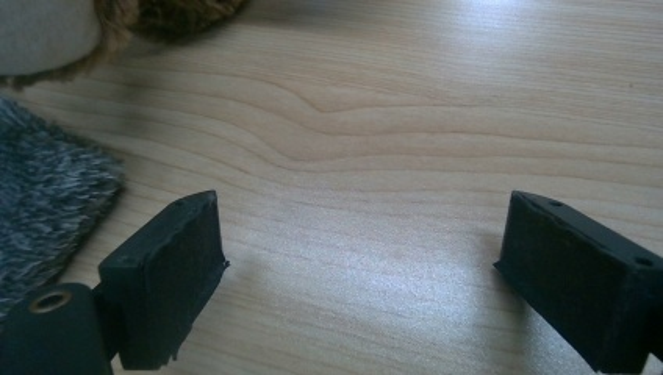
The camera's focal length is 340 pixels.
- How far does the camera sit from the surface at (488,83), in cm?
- Approximately 13.5 cm.
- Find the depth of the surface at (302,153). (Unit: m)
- Approximately 0.128 m.
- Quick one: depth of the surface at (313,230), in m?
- Approximately 0.112 m.
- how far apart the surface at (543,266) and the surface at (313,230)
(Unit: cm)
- Approximately 6.5 cm.
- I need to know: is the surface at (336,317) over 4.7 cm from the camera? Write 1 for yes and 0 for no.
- 1
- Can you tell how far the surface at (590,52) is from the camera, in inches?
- Approximately 5.4 in.
